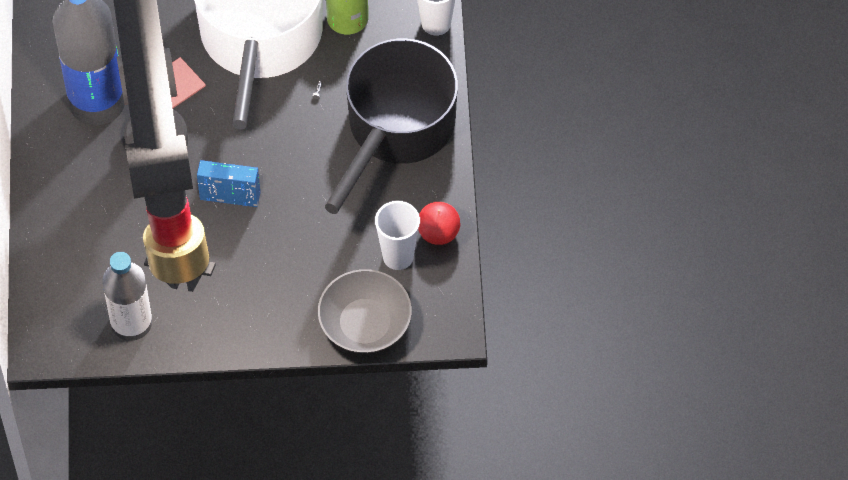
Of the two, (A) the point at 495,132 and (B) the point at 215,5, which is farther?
(A) the point at 495,132

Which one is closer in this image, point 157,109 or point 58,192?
point 157,109

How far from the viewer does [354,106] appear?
4839 millimetres

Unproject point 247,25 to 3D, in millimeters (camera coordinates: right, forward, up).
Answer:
(-278, 4913, 338)

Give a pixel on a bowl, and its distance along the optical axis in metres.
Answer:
[364,310], 4.665 metres

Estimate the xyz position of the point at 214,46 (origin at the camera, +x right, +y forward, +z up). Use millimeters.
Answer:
(-325, 4840, 300)

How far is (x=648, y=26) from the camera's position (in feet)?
19.518

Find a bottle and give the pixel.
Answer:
(127, 298)

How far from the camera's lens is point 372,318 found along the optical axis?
4.658 meters

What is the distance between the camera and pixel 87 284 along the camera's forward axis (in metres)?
4.693

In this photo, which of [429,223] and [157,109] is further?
[429,223]

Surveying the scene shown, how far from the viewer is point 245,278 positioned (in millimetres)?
4697

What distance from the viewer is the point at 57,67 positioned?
488.1 centimetres

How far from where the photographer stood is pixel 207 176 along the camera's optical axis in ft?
15.410

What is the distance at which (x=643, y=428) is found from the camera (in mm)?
5535

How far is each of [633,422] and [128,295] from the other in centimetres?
131.4

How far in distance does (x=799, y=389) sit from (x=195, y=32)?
4.462 ft

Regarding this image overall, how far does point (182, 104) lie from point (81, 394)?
905 millimetres

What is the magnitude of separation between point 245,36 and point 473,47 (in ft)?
3.582
